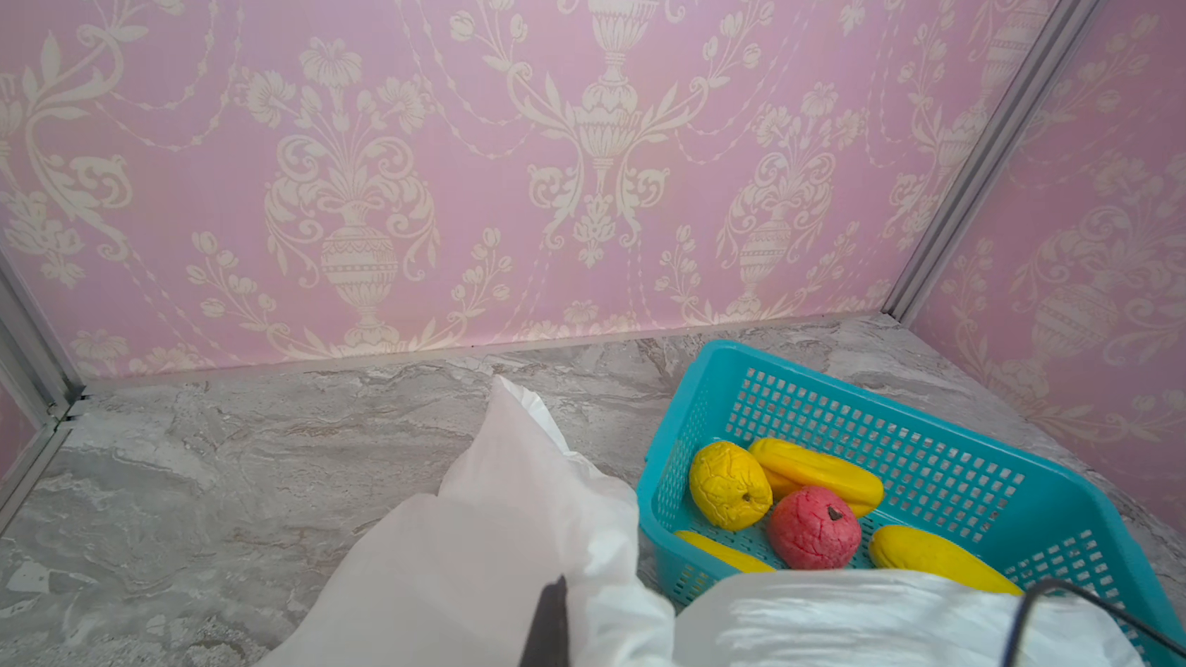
Measured from the camera, the red fruit located at (812, 526) is forty-two centimetres away.
The actual distance between the yellow round fruit located at (727, 482) and the red fruit located at (812, 526) is close to eight centimetres.
Edge to edge, the yellow round fruit located at (727, 482) spans seven centimetres.
